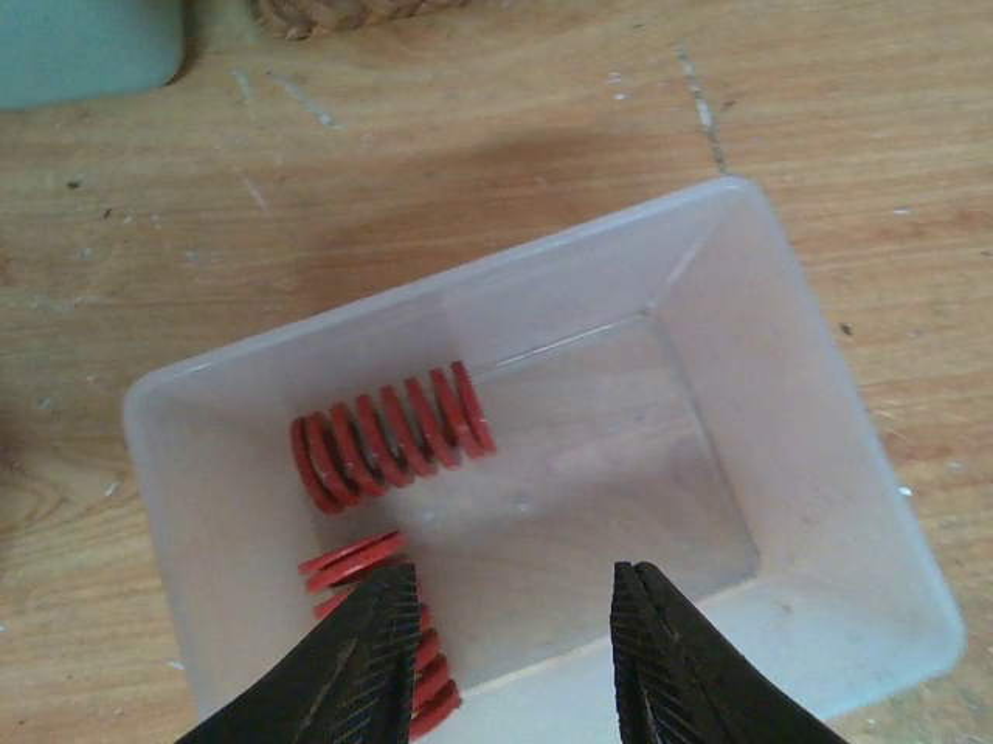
1. Find the true width of the narrower red spring at pixel (363, 450). Measure in centimetres. A rough figure will do. Answer in JSON.
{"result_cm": 2}
2. Give an estimate of the overall length of the narrower red spring at pixel (363, 450). Measure in centimetres. A rough figure will do. Answer in JSON.
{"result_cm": 5}
